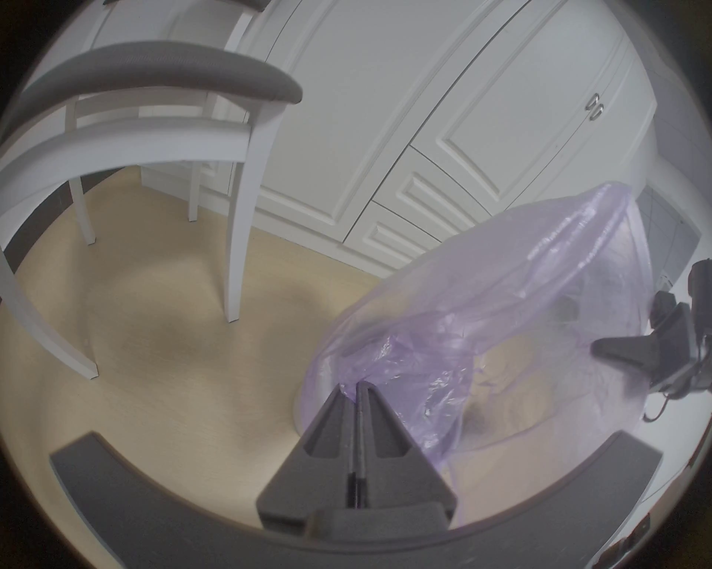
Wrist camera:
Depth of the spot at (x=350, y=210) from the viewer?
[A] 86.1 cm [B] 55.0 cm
[B]
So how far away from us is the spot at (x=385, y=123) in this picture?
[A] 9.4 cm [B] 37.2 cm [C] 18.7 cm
[B]
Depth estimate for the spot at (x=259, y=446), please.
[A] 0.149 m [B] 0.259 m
[B]
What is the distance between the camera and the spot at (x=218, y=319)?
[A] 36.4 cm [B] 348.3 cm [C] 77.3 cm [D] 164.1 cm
[A]
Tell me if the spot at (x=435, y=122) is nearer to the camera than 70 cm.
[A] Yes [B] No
[A]
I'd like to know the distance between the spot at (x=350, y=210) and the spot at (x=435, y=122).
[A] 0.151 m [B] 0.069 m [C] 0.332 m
[C]
